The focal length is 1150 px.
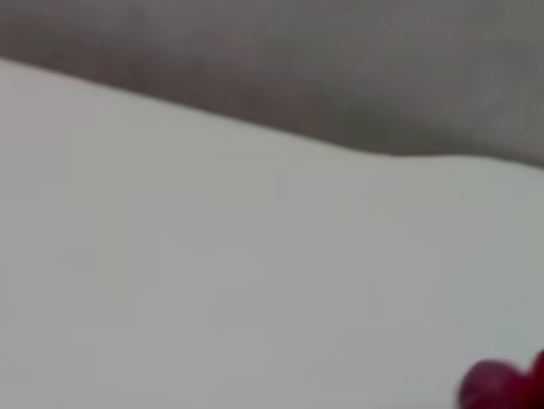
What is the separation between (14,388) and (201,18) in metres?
0.209

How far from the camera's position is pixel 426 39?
1.571 feet

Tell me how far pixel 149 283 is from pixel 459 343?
110 mm

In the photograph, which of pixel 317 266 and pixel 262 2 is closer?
pixel 317 266

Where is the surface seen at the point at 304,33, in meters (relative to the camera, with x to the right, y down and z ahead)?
(0.014, -0.074, 0.500)

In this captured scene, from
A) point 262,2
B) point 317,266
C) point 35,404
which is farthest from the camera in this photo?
point 262,2

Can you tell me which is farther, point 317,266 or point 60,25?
point 60,25

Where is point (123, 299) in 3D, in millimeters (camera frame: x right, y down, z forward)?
(-51, 33, 403)

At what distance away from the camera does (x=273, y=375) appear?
37.9cm

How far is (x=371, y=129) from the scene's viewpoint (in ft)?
1.679

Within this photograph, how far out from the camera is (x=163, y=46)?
1.746ft

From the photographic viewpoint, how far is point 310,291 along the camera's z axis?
0.411 m

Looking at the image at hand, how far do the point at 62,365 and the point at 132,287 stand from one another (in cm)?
4.3

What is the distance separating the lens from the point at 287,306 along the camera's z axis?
40.4 centimetres

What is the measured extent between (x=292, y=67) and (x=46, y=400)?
0.206m

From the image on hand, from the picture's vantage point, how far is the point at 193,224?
0.437 m

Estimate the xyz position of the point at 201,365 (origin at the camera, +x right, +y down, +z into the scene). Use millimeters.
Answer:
(-23, 53, 380)

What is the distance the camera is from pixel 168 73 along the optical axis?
54.0 cm

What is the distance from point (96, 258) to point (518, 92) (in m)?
0.186

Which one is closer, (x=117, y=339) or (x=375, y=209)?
(x=117, y=339)

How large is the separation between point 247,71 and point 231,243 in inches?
4.69

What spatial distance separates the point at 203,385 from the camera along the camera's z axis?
1.228ft

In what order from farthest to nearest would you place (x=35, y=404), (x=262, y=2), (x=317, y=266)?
1. (x=262, y=2)
2. (x=317, y=266)
3. (x=35, y=404)
